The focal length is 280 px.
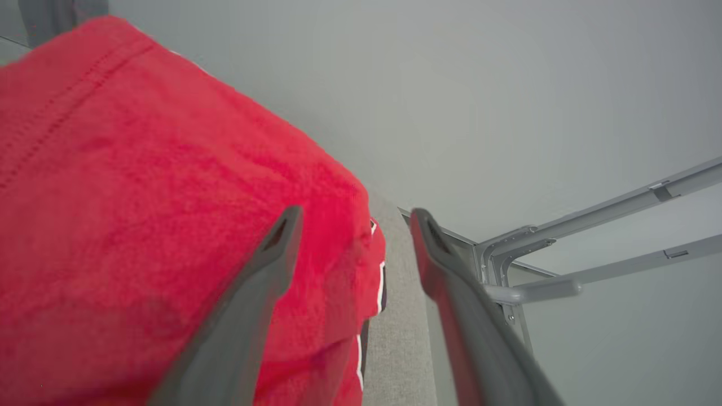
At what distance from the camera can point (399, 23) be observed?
13.62 inches

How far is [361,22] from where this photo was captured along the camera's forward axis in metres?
0.344
